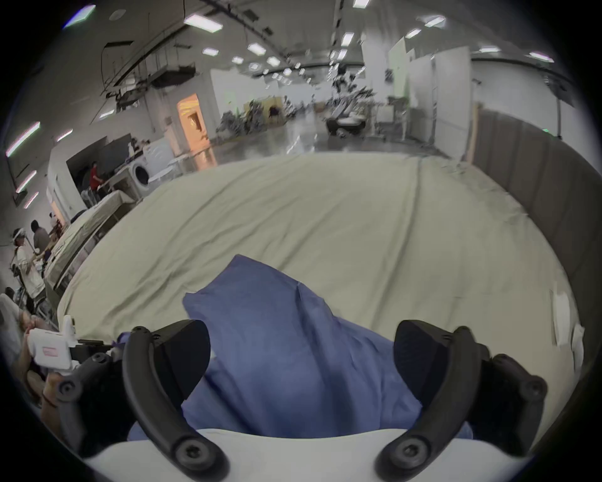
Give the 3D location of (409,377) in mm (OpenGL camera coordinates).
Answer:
(54, -68, -61)

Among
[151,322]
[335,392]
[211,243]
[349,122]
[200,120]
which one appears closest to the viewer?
[335,392]

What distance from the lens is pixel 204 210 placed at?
495 mm

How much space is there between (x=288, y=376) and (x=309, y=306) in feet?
0.305

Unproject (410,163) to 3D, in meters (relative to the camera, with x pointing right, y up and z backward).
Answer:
(0.463, 0.328, -0.613)

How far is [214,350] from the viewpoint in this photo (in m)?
0.193

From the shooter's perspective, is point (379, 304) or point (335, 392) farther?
point (379, 304)

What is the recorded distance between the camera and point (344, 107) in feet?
9.557

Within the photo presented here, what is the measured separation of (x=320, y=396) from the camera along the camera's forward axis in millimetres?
143

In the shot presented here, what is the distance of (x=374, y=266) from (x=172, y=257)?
0.427 m

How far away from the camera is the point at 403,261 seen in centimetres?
26.6

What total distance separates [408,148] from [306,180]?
2.919 m

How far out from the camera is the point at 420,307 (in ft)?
0.669

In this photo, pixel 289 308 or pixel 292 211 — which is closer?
pixel 289 308

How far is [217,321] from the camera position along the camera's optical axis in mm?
226

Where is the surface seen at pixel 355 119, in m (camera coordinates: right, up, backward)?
(1.162, 2.582, -3.099)

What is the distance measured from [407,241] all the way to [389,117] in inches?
189.27

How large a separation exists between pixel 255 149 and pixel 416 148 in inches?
126.44

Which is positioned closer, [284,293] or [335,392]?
[335,392]

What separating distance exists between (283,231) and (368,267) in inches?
7.18

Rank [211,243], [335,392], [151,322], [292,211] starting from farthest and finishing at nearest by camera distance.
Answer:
[292,211] > [211,243] > [151,322] > [335,392]

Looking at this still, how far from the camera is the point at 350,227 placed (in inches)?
13.69

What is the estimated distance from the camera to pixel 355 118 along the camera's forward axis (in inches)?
124.24
